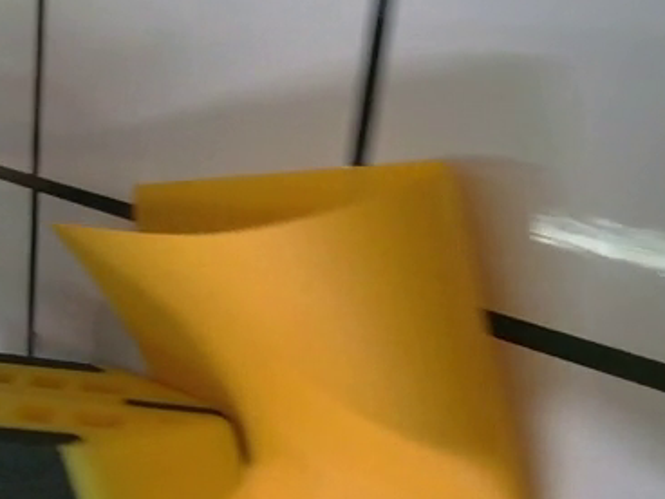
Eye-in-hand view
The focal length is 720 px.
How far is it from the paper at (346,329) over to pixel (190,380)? 5.2 centimetres.
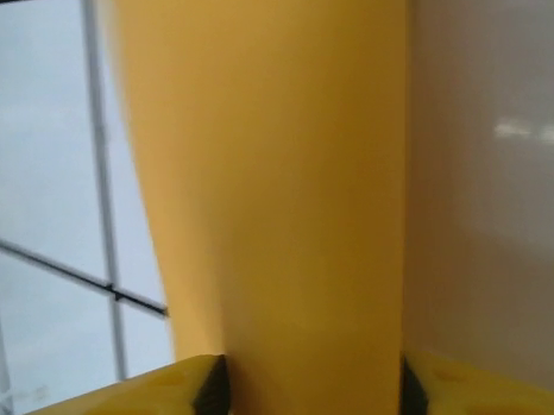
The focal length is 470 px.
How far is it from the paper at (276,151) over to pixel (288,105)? 1.0 centimetres.
